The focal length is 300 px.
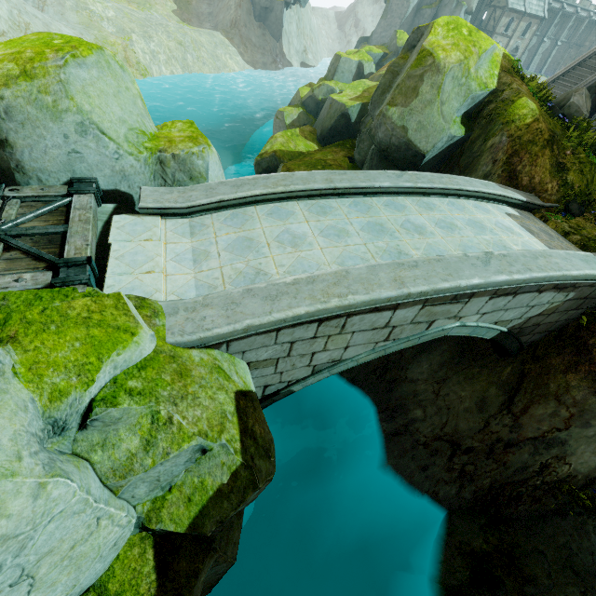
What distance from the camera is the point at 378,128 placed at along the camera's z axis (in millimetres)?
10320

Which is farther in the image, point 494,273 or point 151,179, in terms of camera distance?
point 151,179

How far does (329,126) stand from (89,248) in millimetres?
18870

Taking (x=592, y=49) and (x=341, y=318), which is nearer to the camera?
(x=341, y=318)

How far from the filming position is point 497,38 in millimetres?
48844

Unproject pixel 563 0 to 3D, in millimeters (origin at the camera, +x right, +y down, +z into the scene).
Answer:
(45948, -51420, 51500)

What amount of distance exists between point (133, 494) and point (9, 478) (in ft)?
5.22

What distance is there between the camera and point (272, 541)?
10.6 meters

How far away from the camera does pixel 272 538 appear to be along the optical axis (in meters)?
10.7

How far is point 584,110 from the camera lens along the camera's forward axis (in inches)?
387

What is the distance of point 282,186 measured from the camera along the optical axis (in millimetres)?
6203

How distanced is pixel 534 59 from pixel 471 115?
71981 mm

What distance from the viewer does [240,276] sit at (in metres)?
4.99

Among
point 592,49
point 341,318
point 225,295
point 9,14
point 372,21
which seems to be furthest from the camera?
point 372,21

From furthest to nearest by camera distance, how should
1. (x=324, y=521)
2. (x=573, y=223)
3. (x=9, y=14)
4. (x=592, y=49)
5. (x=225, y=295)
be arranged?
(x=9, y=14) → (x=592, y=49) → (x=324, y=521) → (x=573, y=223) → (x=225, y=295)

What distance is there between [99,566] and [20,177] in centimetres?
649

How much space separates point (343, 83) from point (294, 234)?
2565 cm

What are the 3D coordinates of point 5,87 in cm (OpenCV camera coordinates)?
(-489, -352, 497)

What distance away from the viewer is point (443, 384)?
10.5 meters

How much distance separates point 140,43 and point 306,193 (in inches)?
1764

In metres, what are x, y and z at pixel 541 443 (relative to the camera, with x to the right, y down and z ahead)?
(6.88, 4.12, 8.42)

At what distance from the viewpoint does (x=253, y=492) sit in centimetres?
378

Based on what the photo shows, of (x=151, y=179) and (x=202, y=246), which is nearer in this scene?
(x=202, y=246)
